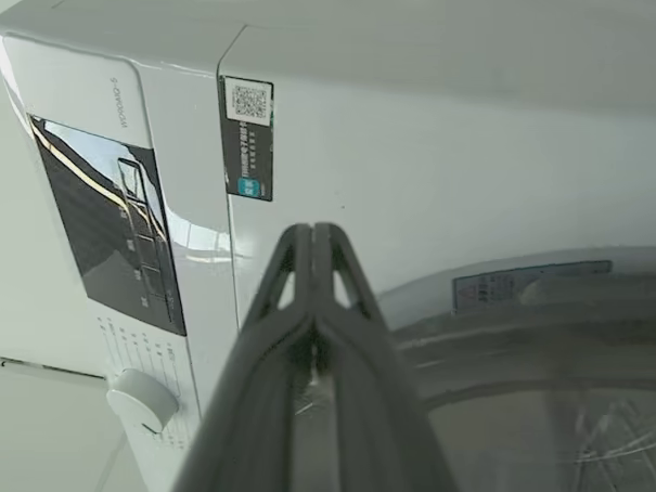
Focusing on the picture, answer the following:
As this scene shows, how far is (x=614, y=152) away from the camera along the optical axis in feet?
0.777

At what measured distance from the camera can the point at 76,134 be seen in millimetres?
291

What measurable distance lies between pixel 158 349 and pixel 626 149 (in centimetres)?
32.5

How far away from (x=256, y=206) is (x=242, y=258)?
0.125 ft

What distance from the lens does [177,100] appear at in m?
0.259

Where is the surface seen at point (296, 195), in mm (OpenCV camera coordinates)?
(-17, -27, 280)

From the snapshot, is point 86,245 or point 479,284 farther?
point 86,245

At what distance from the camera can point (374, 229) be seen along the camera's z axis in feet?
0.930

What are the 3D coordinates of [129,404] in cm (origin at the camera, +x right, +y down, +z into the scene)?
(-16.4, 13.0, 44.0)

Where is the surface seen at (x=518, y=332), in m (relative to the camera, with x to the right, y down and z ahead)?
(0.093, 0.042, 0.269)

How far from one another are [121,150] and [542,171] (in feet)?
0.711

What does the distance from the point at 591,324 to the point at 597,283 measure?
28 millimetres

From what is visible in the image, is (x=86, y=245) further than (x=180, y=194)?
Yes

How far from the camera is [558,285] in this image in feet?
0.927

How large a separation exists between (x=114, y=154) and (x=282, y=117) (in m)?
0.105

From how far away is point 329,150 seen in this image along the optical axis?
26.0 centimetres

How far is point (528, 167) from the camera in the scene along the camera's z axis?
24.7cm

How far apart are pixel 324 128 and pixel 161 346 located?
8.91 inches

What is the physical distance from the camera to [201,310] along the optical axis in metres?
0.351

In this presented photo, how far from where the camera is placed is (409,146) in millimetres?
250
